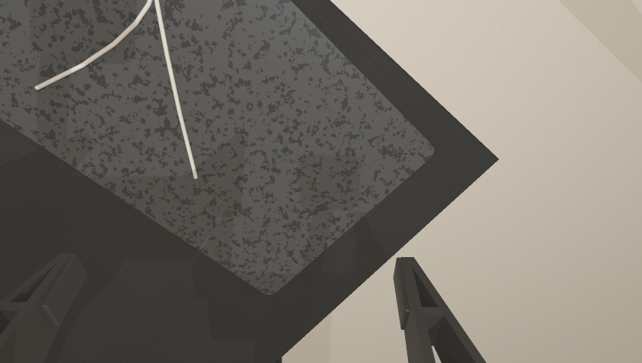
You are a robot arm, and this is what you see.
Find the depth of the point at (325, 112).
approx. 40.0 centimetres
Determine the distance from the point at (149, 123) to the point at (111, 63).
approx. 5.9 centimetres
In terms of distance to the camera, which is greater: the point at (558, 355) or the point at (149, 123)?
the point at (558, 355)
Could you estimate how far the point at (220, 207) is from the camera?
approx. 43.9 centimetres
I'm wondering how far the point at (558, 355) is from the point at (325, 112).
approx. 176.5 centimetres
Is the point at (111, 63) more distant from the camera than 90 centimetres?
no
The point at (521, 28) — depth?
approx. 109.6 centimetres
